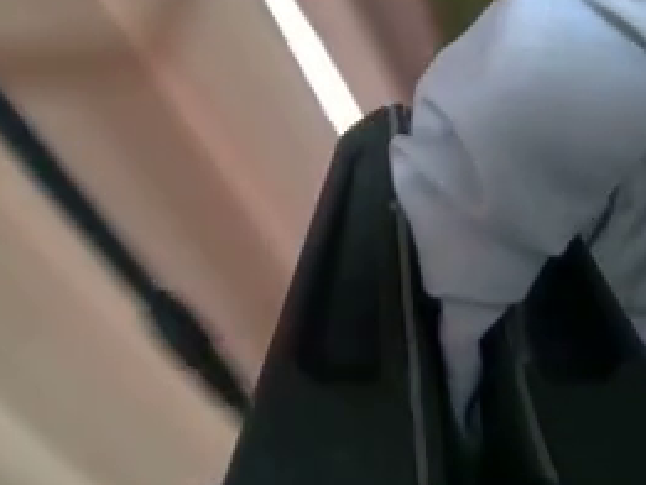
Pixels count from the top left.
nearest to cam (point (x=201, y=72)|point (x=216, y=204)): point (x=201, y=72)
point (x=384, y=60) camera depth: 587 mm
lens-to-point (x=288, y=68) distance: 596 mm
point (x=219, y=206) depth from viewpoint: 730 mm
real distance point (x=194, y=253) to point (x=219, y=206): 48 mm
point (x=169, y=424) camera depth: 829 mm
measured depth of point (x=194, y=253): 733 mm
